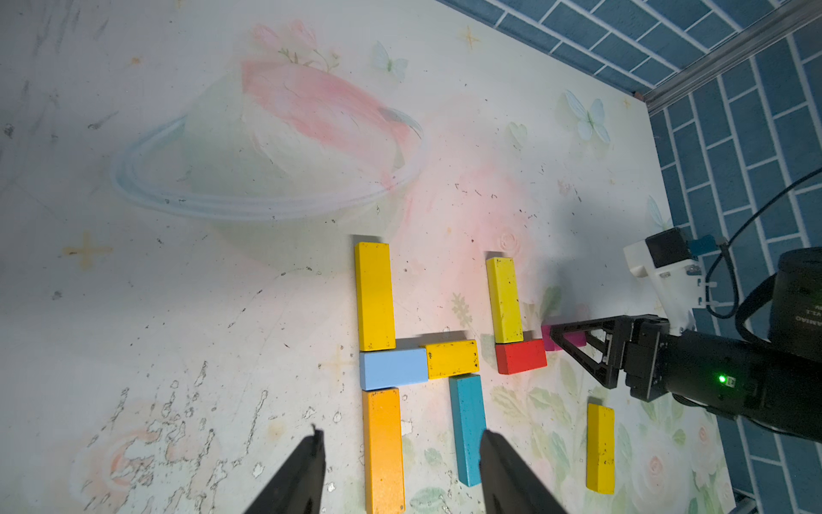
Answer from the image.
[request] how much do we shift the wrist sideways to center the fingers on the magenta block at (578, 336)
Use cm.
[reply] 18.8 centimeters to the right
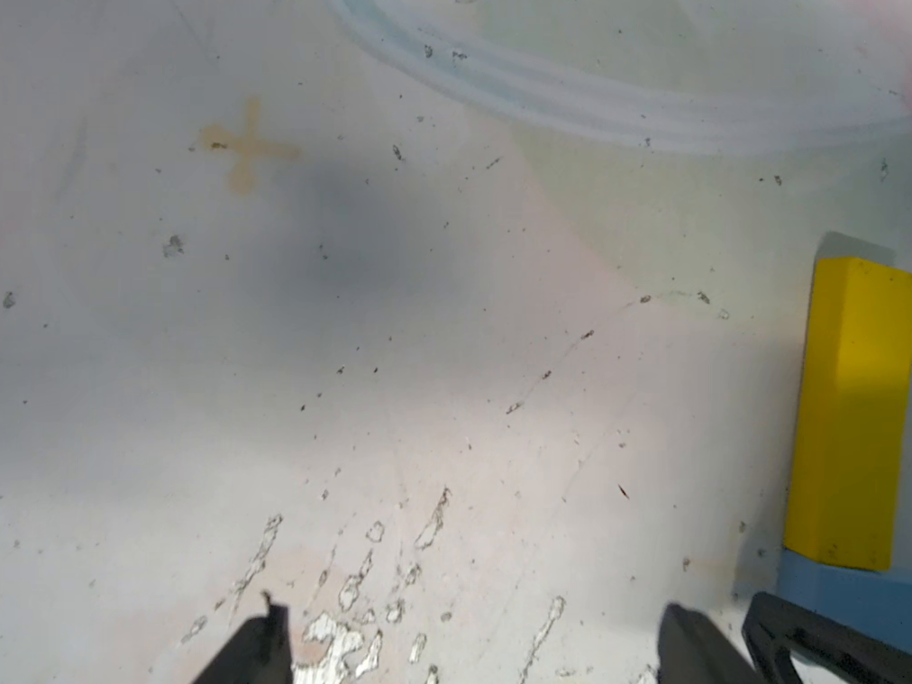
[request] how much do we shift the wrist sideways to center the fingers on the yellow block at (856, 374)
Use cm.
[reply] 12.0 centimeters to the right
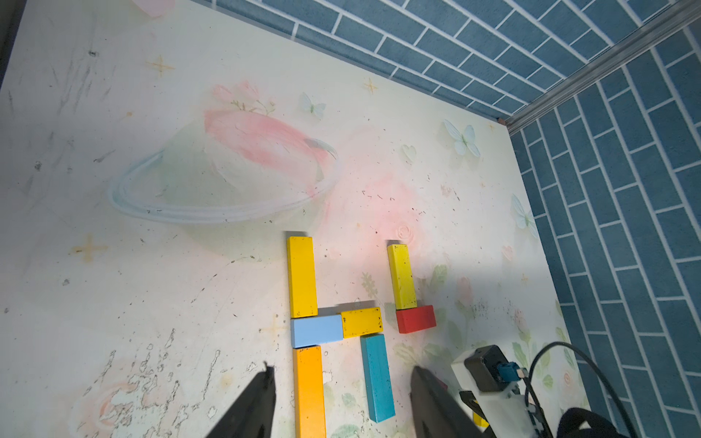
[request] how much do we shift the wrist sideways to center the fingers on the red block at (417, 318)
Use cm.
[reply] 10.4 centimeters to the right
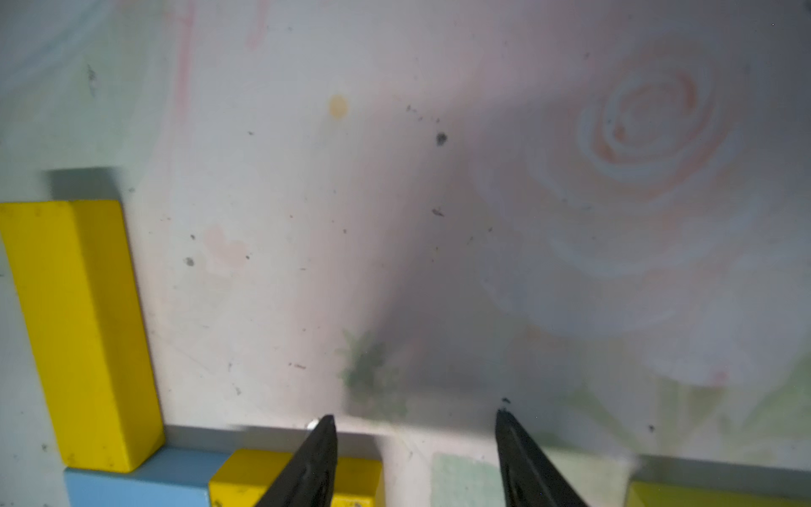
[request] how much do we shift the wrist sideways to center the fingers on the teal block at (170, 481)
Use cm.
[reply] 8.7 centimeters to the left
